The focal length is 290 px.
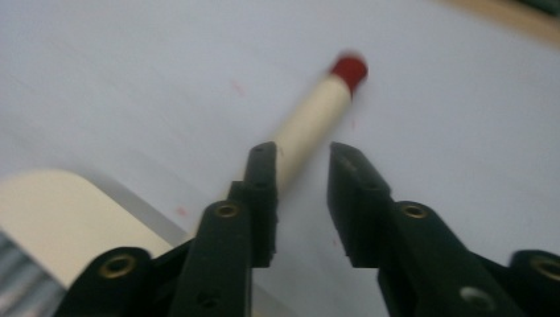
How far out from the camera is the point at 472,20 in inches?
9.61

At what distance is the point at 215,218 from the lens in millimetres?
69

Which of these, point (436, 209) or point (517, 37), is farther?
point (517, 37)

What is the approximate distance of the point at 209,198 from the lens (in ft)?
0.459

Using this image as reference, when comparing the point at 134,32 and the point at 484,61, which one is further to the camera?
the point at 484,61

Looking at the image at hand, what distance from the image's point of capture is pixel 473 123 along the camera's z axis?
0.616 ft

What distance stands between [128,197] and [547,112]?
0.274 m

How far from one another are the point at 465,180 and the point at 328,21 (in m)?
0.147

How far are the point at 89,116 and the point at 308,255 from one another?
135 millimetres

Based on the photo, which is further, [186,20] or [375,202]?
[186,20]

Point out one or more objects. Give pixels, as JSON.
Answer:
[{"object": "brush handle", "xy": [315, 130]}]

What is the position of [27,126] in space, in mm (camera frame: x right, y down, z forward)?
(-129, -16, 146)

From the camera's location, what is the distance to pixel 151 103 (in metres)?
0.162

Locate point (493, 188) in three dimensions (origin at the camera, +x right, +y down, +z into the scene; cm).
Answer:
(12.4, 1.7, 16.5)

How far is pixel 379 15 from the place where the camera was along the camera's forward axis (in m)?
0.231

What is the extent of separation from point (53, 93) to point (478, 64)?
0.286 meters

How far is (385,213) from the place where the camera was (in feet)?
0.245

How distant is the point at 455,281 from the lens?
51mm
